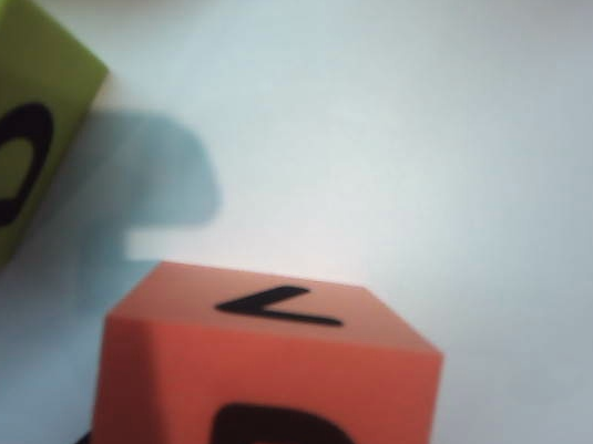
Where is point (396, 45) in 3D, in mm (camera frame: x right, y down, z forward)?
(24, -42, 122)

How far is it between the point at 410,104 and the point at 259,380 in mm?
81

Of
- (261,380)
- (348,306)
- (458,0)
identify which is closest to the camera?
(261,380)

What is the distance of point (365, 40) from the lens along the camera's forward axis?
0.397ft

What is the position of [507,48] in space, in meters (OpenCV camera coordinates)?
(0.052, -0.043, 0.125)

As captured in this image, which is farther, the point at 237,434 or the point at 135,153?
the point at 135,153

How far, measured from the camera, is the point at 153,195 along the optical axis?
0.118m

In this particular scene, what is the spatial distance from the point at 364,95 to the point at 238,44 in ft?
0.104

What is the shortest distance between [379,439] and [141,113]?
0.085m

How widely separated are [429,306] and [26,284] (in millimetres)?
97

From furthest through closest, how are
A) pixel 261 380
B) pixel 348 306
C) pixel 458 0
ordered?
pixel 458 0, pixel 348 306, pixel 261 380

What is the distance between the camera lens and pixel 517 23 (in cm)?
12.5

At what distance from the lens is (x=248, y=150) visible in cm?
12.0

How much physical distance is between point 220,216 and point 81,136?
0.035 m

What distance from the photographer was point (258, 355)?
70 mm

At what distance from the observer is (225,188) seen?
12.0cm

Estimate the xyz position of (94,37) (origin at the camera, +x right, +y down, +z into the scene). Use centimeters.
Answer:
(-4.5, -4.1, 11.4)

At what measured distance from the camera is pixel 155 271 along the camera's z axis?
4.12 inches

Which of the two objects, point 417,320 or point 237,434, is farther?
point 417,320

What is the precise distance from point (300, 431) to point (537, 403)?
91mm

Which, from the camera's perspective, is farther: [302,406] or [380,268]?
[380,268]

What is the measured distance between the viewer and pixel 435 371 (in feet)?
0.245

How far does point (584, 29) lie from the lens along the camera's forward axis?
128 mm
